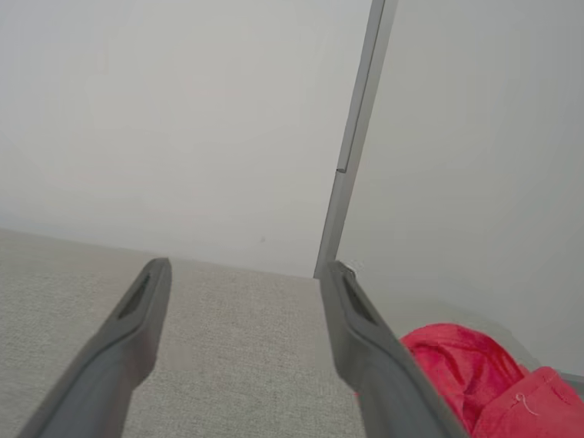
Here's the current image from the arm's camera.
The distance from the camera to pixel (183, 114) is fifty-six centimetres.
Judging by eye, pixel (521, 259) is seventy-one centimetres from the camera.
Pixel (79, 35) is more remote from the camera than pixel (23, 408) by twenty-eight centimetres.
